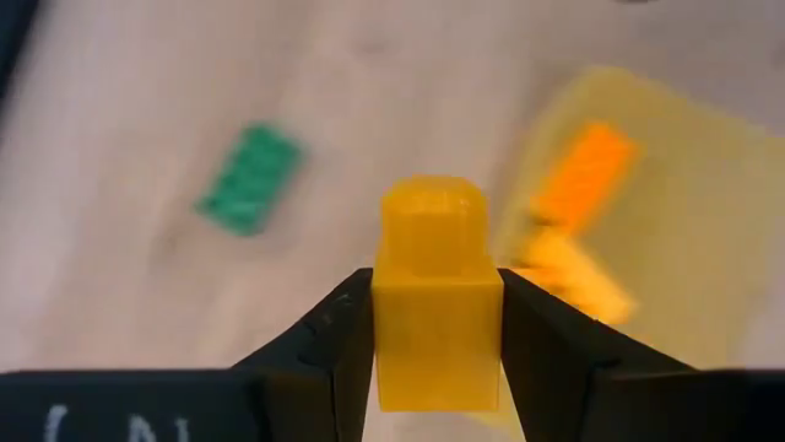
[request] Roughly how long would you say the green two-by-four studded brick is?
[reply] 6.2 cm
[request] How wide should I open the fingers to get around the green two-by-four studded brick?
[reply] 3.4 cm
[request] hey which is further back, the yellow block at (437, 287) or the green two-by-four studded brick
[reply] the green two-by-four studded brick
